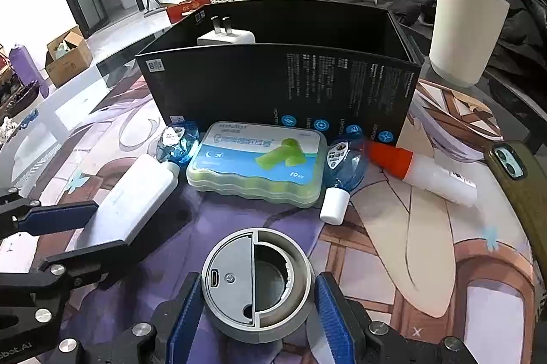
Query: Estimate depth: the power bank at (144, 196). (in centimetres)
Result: 14.5 cm
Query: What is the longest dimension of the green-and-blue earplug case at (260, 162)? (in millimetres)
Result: 77 mm
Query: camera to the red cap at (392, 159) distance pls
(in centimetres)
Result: 14.3 cm
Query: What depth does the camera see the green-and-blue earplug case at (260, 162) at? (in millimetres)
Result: 147 mm
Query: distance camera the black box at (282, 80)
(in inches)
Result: 5.3 in
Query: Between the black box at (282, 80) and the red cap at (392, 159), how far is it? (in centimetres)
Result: 8.0 cm
